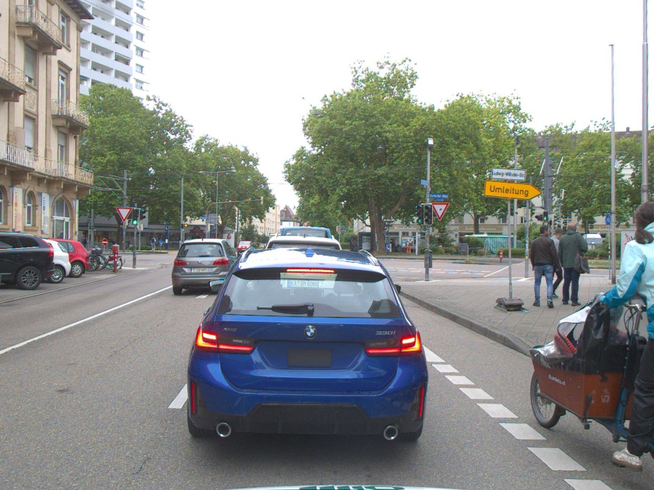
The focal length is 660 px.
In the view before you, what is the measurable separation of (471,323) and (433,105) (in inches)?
2289

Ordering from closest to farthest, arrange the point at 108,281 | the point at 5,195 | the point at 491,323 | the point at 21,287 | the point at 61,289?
the point at 491,323, the point at 21,287, the point at 61,289, the point at 108,281, the point at 5,195

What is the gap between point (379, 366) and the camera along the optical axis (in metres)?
4.39

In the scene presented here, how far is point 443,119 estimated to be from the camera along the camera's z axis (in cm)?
6922

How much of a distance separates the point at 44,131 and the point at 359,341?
3745 cm

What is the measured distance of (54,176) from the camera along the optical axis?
37488mm

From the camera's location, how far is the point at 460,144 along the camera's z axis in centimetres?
6949

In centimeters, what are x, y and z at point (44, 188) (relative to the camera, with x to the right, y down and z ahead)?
(-1603, -308, 3722)

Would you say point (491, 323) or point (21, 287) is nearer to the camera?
point (491, 323)

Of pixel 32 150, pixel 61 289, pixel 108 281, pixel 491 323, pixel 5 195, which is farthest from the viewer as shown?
pixel 32 150

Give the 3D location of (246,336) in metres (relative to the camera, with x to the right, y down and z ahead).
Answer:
(-0.53, 0.57, 4.32)

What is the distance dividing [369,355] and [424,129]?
65298mm

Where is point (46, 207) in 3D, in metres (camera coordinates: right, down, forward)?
(-16.04, -2.04, 37.46)

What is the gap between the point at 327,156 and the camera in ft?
241

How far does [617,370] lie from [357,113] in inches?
2612

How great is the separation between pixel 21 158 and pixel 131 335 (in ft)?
86.4

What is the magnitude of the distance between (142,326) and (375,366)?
8362 millimetres

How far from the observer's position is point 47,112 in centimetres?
3765

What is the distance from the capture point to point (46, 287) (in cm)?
2167

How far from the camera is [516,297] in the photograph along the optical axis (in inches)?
689

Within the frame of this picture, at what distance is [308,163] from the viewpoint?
7397 centimetres

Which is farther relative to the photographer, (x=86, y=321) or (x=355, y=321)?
(x=86, y=321)
